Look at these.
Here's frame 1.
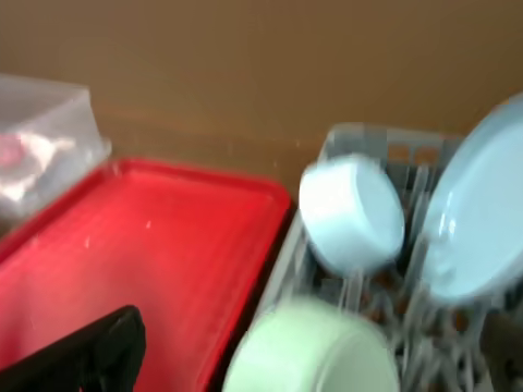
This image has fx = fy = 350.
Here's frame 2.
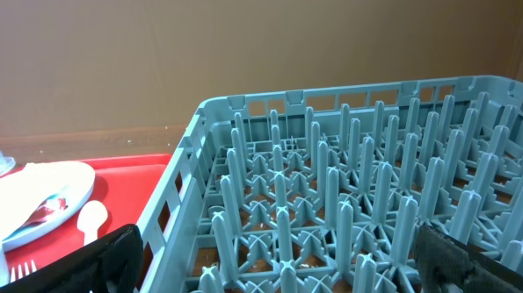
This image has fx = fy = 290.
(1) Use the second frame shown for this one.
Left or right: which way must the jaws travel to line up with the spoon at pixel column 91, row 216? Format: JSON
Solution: {"result": "left"}
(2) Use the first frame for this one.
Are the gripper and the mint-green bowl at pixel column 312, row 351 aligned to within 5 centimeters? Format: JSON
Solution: {"result": false}
